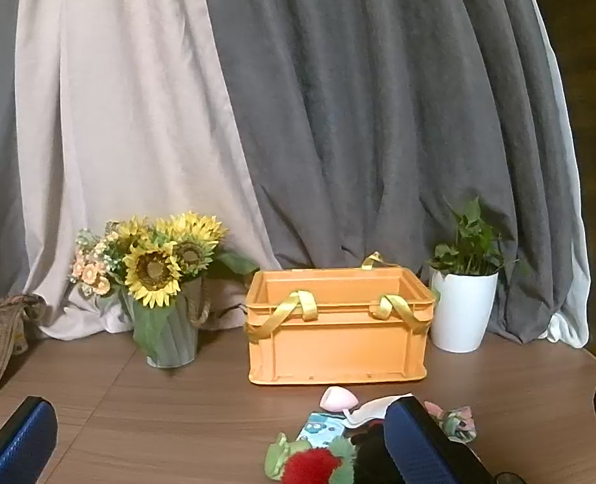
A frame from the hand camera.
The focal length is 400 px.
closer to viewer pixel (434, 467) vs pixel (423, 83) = Pixel (434, 467).
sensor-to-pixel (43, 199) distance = 28 in.
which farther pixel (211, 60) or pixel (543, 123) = Pixel (211, 60).
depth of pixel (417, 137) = 32 in.
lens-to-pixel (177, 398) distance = 22 in.
